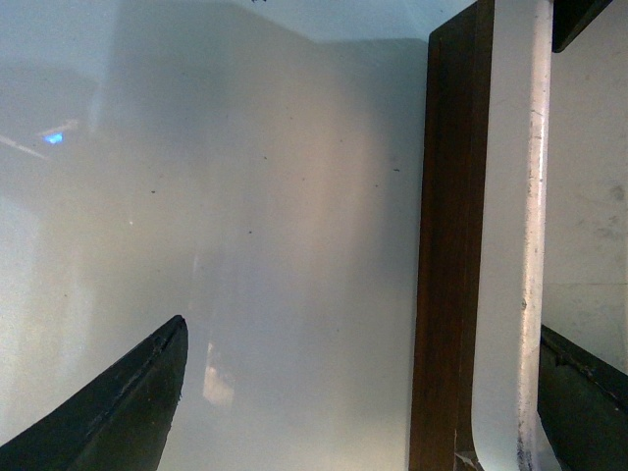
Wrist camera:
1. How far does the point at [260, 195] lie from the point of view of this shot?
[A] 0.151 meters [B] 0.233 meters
B
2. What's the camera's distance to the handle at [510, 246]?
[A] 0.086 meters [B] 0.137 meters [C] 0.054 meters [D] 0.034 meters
A
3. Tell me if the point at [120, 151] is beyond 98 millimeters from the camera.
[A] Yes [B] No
A
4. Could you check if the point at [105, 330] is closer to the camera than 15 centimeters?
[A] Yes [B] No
B
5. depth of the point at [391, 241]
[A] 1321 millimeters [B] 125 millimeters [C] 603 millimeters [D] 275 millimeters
D
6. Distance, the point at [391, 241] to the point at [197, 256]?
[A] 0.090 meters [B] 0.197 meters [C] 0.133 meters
C
